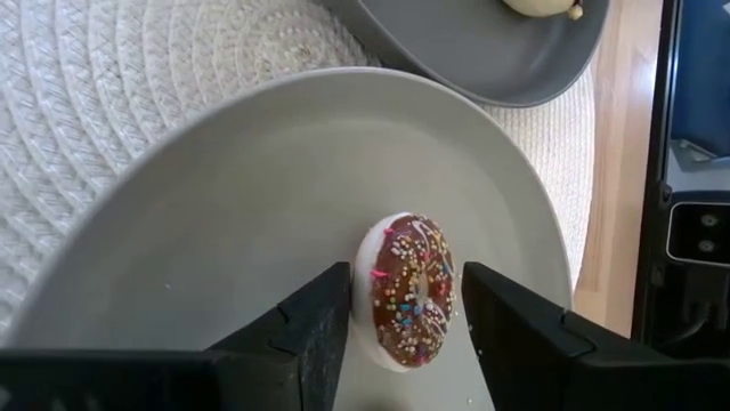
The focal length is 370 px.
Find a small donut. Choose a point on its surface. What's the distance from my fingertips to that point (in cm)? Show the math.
Where the fingertips would meet: pixel (402, 274), depth ≈ 11.0 cm
Small donut: pixel (404, 292), depth ≈ 10.4 cm
Ahead = object depth - fingertip depth = 10.4 - 11.0 = -0.6 cm
Right of the fingertips ≈ 0.0 cm
Down from the fingertips ≈ 0.4 cm
Total distance = √(ahead² + right² + down²) = √((-0.6)² + 0.0² + 0.4²) = 0.7 cm
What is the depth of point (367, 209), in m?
0.13
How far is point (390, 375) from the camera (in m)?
0.14
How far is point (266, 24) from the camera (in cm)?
11.3
